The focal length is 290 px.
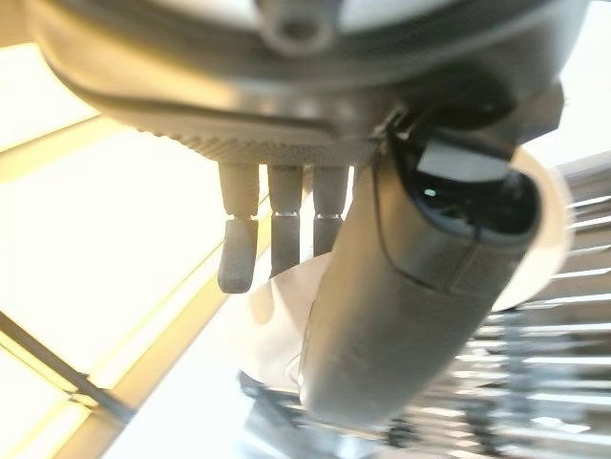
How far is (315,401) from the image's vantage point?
9.7cm

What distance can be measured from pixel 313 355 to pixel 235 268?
0.054 metres

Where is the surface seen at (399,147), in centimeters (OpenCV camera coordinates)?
(1.6, -1.9, 6.0)

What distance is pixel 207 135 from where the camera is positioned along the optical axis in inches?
2.68

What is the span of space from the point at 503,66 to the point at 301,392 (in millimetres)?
107

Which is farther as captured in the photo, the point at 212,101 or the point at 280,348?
the point at 280,348

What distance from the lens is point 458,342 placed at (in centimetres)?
6.6

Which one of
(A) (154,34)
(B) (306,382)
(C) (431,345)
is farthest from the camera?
(B) (306,382)

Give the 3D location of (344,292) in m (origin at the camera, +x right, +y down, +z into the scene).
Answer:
(0.006, 0.013, 0.074)

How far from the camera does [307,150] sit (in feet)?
0.245

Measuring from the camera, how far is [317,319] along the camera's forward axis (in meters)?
0.091

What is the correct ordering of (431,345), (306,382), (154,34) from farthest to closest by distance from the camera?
(306,382) → (431,345) → (154,34)

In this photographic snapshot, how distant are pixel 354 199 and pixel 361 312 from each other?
0.089 ft

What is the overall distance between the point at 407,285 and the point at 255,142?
0.049 meters

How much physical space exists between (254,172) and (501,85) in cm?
8.6

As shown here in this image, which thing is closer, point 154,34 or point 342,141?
point 154,34

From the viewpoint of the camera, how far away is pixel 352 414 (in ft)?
0.312

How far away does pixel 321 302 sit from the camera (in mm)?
88

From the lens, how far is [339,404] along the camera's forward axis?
0.094 meters

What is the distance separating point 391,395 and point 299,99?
81 millimetres

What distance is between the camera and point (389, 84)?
0.173ft

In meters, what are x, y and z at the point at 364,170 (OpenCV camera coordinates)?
(0.011, -0.017, 0.069)
